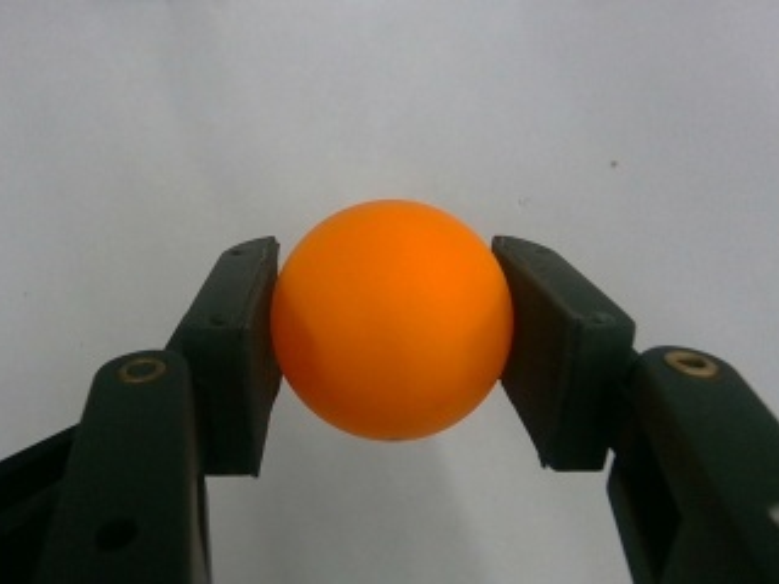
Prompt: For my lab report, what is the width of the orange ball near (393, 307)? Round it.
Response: 4 cm

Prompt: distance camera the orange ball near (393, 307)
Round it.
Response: 9 cm

